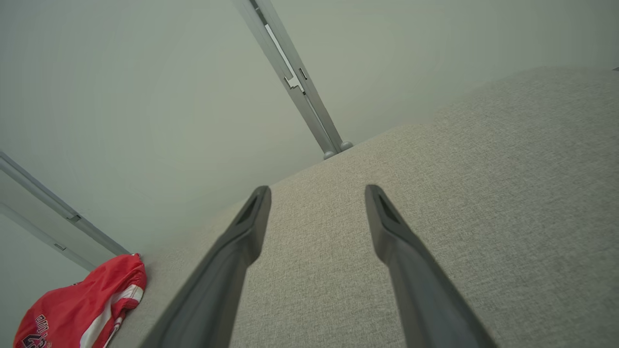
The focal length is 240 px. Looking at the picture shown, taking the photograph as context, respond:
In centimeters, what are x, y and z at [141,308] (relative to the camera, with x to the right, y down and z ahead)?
(-24.5, 19.8, 33.6)

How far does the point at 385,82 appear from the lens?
24.39 inches

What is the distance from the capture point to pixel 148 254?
0.48 metres

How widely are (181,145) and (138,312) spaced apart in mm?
466

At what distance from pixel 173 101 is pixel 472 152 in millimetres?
674

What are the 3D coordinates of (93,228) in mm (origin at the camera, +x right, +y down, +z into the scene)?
(-759, 197, 807)

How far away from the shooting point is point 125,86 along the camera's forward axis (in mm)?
600

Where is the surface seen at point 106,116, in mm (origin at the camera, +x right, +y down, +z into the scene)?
(-557, -156, 633)

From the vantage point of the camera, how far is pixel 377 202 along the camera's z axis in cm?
9.7

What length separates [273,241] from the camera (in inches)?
11.92

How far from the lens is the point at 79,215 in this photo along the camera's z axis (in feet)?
2.58

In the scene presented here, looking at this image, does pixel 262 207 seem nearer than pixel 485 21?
Yes

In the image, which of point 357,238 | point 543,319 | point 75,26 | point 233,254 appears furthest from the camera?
point 75,26

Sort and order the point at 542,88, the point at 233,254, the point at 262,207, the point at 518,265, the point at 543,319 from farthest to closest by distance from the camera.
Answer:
the point at 542,88
the point at 518,265
the point at 543,319
the point at 262,207
the point at 233,254

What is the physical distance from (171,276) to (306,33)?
0.57 meters

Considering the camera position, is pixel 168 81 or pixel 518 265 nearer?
pixel 518 265

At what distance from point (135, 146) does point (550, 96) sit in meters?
0.89

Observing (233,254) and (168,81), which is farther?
(168,81)

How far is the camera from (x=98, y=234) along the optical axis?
81.3cm

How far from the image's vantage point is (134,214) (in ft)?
2.60

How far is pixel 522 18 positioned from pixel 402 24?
29.1 cm

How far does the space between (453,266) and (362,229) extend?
0.288 feet

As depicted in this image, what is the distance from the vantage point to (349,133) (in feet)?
2.26
